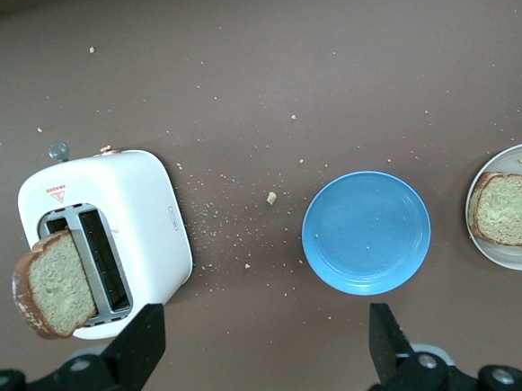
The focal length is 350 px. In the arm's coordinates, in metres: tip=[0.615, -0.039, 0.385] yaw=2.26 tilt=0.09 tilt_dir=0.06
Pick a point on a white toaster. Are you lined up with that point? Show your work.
White toaster: at (112, 197)
Spot straight below the gripper: (297, 178)
Offset right in the image ~ -0.210 m
Offset up in the image ~ 0.006 m (measured parallel to the ground, though from here the point appears below the landing spot)
Image right, in the arm's axes = (cos(yaw), sin(yaw)) = (cos(2.26), sin(2.26)) = (-0.636, 0.772)
Image up, in the arm's axes = (-sin(yaw), cos(yaw)) = (-0.772, -0.636)
Move = offset right * image right + offset up * image up = -0.210 * (-0.636, 0.772) + 0.006 * (-0.772, -0.636) = (0.129, -0.166) m
Goal = tip + move = (0.615, -0.039) + (0.129, -0.166) = (0.744, -0.205) m
Distance to move = sqrt(0.129**2 + (-0.166)**2) = 0.210 m
Lined up (within 0.02 m)? 0.210 >= 0.02, so no
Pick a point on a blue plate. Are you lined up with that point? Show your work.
Blue plate: at (366, 237)
Spot straight below the gripper: (297, 178)
Offset right in the image ~ 0.107 m
Offset up in the image ~ -0.095 m
Image right, in the arm's axes = (cos(yaw), sin(yaw)) = (cos(2.26), sin(2.26)) = (-0.636, 0.772)
Image up, in the arm's axes = (-sin(yaw), cos(yaw)) = (-0.772, -0.636)
Move = offset right * image right + offset up * image up = 0.107 * (-0.636, 0.772) + (-0.095) * (-0.772, -0.636) = (0.005, 0.143) m
Goal = tip + move = (0.615, -0.039) + (0.005, 0.143) = (0.620, 0.104) m
Distance to move = sqrt(0.005**2 + 0.143**2) = 0.143 m
Lined up (within 0.02 m)? 0.143 >= 0.02, so no
